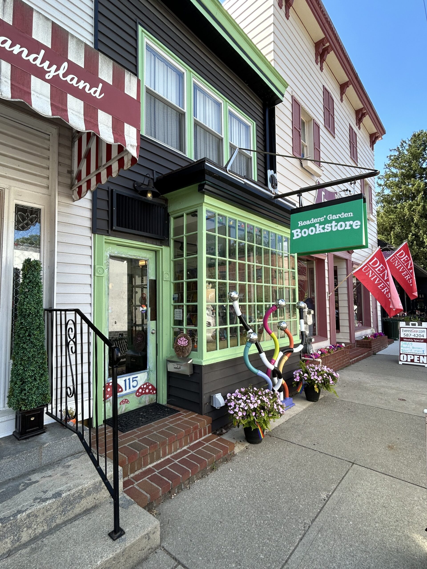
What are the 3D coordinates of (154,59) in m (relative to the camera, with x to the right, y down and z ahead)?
(-0.87, -3.31, 4.61)

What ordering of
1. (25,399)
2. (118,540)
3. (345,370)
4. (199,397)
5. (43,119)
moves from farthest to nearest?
(345,370), (199,397), (43,119), (25,399), (118,540)

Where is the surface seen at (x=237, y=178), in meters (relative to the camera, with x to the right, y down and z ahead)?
(0.35, -1.58, 4.68)

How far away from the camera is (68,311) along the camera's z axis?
2.73 m

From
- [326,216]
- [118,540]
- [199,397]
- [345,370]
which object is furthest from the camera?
[345,370]

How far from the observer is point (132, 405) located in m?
4.01

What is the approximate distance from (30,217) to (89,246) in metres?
0.65

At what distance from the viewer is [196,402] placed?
391 cm

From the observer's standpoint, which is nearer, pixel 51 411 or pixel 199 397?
pixel 51 411

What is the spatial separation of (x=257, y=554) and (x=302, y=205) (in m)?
4.60

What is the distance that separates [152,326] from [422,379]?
6135 millimetres

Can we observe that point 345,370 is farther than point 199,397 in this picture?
Yes

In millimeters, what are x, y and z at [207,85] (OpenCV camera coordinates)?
(-109, -3414, 5375)

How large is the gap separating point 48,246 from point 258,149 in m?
4.89

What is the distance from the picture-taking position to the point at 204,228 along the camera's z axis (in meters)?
4.10

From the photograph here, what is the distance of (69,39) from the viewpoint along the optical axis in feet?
7.43

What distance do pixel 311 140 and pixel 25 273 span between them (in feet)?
26.5

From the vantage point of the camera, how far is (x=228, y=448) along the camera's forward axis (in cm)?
343

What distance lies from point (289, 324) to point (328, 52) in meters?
8.17

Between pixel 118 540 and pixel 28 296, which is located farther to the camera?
pixel 28 296

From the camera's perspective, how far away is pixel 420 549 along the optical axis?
2191 mm

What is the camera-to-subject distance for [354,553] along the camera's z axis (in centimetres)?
215

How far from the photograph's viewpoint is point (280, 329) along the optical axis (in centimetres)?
536
